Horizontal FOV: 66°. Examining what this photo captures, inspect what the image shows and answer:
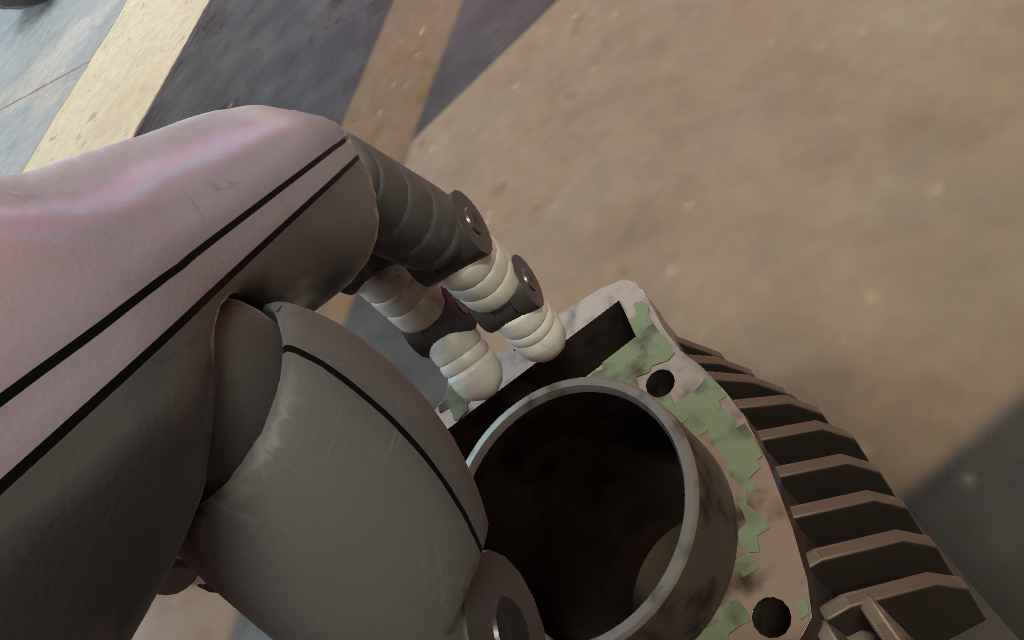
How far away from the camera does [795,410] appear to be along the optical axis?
0.201 metres

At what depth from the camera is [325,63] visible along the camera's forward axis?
58.3 cm

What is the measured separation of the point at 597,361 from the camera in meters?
0.234

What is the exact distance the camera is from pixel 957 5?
0.963 feet

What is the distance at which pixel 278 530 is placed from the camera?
0.075m

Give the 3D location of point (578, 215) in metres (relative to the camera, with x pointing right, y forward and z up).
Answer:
(0.030, 0.352, 0.047)

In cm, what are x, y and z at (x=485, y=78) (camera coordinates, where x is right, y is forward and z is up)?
(-1.5, 45.1, 13.9)

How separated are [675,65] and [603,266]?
109 millimetres

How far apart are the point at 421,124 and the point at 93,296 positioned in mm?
421

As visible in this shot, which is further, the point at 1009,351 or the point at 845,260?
the point at 845,260

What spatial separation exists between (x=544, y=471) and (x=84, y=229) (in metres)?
0.157

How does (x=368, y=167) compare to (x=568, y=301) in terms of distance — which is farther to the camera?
(x=568, y=301)

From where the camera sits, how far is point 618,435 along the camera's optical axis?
20.5 centimetres

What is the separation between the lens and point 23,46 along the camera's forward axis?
1265 millimetres

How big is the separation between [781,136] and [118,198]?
0.284m

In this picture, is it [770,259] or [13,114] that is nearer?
[770,259]

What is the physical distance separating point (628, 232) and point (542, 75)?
0.442 feet

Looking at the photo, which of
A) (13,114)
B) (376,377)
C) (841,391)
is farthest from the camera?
(13,114)

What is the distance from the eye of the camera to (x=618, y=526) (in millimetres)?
239

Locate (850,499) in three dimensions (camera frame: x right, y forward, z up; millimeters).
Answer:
(76, 176, -40)

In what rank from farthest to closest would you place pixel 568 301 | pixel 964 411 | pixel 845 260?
pixel 568 301, pixel 845 260, pixel 964 411

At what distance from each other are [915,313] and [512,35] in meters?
0.296

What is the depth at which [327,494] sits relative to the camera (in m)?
0.076
